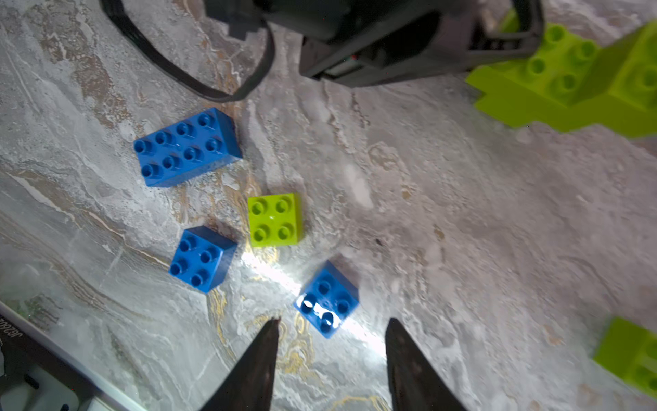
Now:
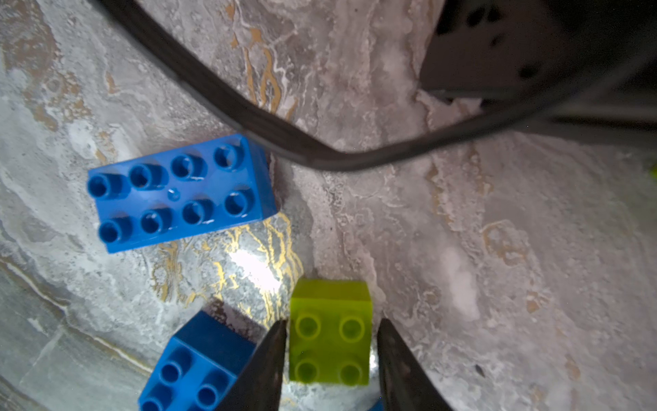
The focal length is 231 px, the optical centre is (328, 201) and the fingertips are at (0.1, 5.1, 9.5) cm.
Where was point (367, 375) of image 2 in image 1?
[293, 234]
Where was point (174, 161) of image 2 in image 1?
[177, 127]
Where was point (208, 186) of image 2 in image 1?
[196, 139]
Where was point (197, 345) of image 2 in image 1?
[199, 234]
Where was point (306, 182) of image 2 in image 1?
[257, 136]
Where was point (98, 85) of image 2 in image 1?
[134, 98]
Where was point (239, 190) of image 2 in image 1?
[213, 139]
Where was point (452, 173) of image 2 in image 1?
[343, 118]
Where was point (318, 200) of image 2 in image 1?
[265, 146]
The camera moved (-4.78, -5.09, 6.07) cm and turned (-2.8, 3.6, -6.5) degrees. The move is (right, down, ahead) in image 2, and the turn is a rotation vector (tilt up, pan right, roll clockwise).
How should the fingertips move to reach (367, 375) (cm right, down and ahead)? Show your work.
Same point in image 1: (293, 234)
Lens distortion: small
Without the rotation = (293, 234) rotated by (2.8, -3.6, 6.5) degrees = (275, 218)
Shift in y = 218 - 375 = -157 px
Pixels from centre = 218 - 201 = 17 px
Depth = (focal length * move down - pixels from centre * move ahead) / shift = (231 * (-5.09) - 17 * 6.07) / (-157) = (-1175.79 - 103.19) / (-157) = -1278.98 / (-157) = 8.1 cm
Right of the camera: about 1.4 cm
Down from the camera: about 5.8 cm
From the fingertips = (right, down, depth) - fingertips = (1.4, 5.8, 8.1) - (0.1, 5.1, 9.5) = (1.3, 0.7, -1.4) cm
Between the fingers? yes
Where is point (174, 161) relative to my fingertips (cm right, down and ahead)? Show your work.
Same point in image 1: (177, 127)
Lens distortion: small, but non-square pixels can throw off triangulation
Estimated depth: about 8.4 cm
Right of the camera = (x - centre x) * depth / focal length = (174 - 328) * 8.4 / 231 = -5.6 cm
Down from the camera = (y - centre y) * depth / focal length = (161 - 201) * 8.4 / 231 = -1.5 cm
From the fingertips = (right, down, depth) - fingertips = (-5.6, -1.5, 8.4) - (0.1, 5.1, 9.5) = (-5.7, -6.6, -1.1) cm
Between the fingers? no
